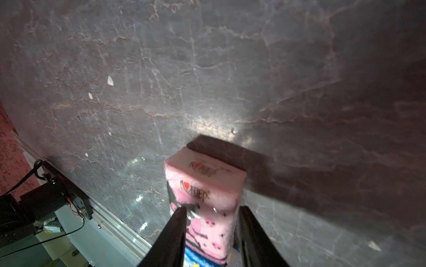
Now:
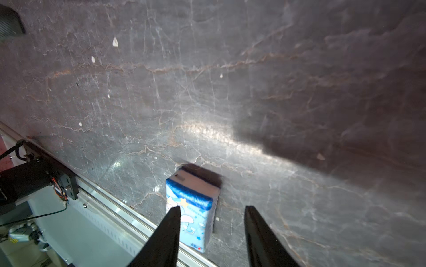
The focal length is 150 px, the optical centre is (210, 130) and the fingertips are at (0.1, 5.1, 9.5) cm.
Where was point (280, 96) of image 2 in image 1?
[316, 166]
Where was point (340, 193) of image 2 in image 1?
out of view
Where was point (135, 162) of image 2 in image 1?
[143, 199]
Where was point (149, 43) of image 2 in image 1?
[146, 85]
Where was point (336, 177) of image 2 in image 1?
out of view
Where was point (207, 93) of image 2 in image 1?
[217, 147]
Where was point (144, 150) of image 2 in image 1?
[150, 190]
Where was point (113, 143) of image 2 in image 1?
[119, 178]
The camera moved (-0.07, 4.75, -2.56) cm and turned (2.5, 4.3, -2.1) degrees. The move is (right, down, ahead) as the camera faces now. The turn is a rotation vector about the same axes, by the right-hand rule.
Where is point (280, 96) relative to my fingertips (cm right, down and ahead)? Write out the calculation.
Same point in image 1: (316, 166)
Lens distortion: small
Corrected for the turn = (316, 166) rotated by (-2.5, -4.3, 2.1) degrees = (300, 175)
Disparity in y = 175 − 96 = 79 px
Pixels from centre = 175 − 130 = 45 px
Depth = (focal length × move down − pixels from centre × move ahead) ÷ disparity = (150 × 4.75 − 45 × (-2.56)) ÷ 79 = (712.5 − (-115.2)) ÷ 79 = 827.7 ÷ 79 = 10.5 cm
Right of the camera ≈ 4.9 cm
Down from the camera ≈ -2.2 cm
Offset = (right, down, depth) − fingertips = (4.9, -2.2, 10.5) − (0.1, 5.1, 9.5) = (4.8, -7.3, 1.0) cm
Between the fingers? no
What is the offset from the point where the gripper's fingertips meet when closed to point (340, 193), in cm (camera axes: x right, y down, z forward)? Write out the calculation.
Same point in image 1: out of view, so can't triangulate
Depth ≈ 11.3 cm
Right of the camera ≈ 9.9 cm
Down from the camera ≈ 4.5 cm
Offset = (right, down, depth) − fingertips = (9.9, 4.5, 11.3) − (0.1, 5.1, 9.5) = (9.8, -0.6, 1.8) cm
Between the fingers? no
